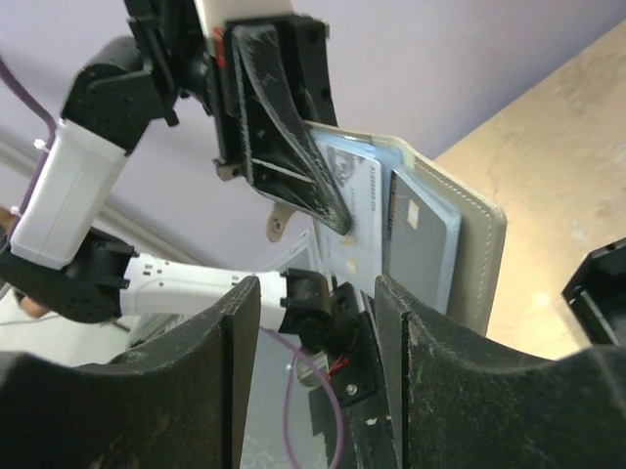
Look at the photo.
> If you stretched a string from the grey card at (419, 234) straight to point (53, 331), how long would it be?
roughly 3043 mm
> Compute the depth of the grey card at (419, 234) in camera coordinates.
roughly 179 mm
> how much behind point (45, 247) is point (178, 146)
roughly 291 mm
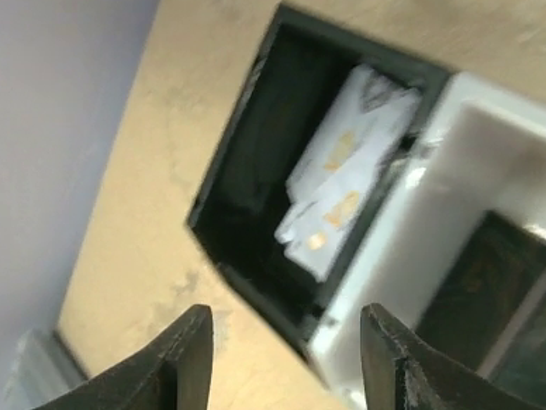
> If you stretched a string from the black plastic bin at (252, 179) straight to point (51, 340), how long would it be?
roughly 413 mm
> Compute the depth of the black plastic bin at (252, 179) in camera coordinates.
roughly 350 mm
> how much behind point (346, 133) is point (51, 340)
roughly 295 mm
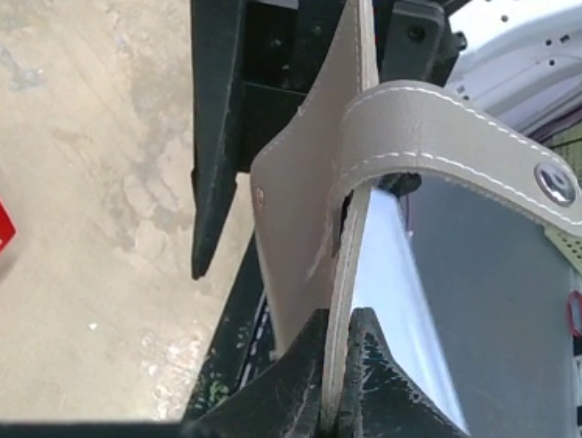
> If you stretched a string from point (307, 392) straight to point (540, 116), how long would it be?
roughly 908 mm
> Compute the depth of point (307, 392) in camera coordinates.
roughly 92 mm
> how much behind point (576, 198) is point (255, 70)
roughly 175 mm
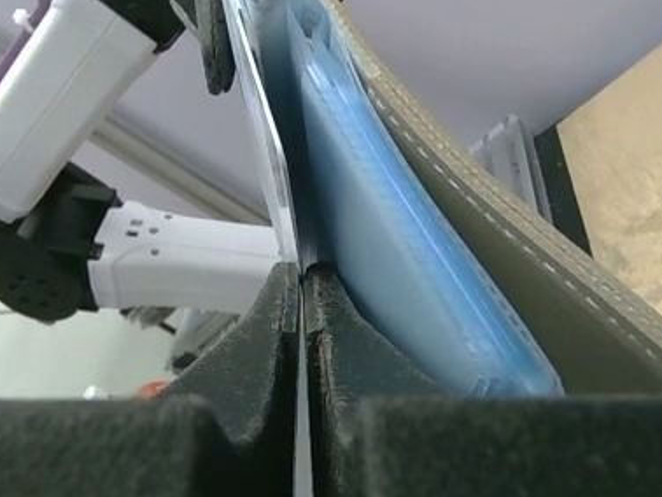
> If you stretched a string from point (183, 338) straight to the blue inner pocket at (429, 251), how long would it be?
roughly 1362 mm
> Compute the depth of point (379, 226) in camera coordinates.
roughly 107 mm
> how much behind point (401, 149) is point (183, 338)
roughly 1301 mm
